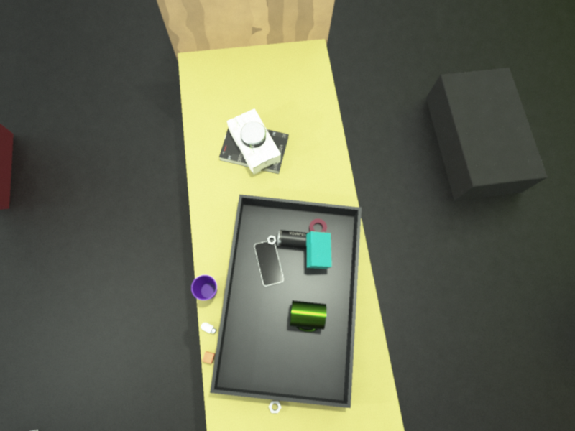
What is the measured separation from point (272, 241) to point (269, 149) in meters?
0.31

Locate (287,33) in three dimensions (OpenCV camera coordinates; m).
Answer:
(0.001, -0.690, 1.541)

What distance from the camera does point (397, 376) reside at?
2.02 meters

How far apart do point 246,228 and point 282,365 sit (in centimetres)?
44.7

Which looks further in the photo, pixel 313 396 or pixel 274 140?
pixel 274 140

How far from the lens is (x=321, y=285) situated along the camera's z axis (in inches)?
51.83

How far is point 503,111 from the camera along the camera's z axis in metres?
2.20

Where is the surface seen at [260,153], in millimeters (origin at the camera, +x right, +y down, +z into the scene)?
(-89, -206, 1350)

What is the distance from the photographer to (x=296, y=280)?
1319 mm

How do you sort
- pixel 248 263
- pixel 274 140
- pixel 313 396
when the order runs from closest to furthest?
pixel 313 396 → pixel 248 263 → pixel 274 140

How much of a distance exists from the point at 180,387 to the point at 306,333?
1020 mm

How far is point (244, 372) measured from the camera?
123.3 centimetres

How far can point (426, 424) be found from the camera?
1.96 m

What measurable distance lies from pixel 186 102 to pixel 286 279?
748 mm

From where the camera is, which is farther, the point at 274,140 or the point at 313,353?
the point at 274,140

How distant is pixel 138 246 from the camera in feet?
7.09

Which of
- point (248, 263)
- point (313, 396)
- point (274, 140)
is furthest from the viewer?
point (274, 140)

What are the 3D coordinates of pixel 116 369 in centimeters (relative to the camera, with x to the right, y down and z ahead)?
(-83.6, 75.2, 198.4)

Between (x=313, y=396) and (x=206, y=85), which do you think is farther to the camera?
(x=206, y=85)

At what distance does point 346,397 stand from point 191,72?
1244 millimetres

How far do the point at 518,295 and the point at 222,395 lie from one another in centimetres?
170.3

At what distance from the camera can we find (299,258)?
52.76 inches

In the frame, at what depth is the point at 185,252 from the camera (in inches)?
85.11
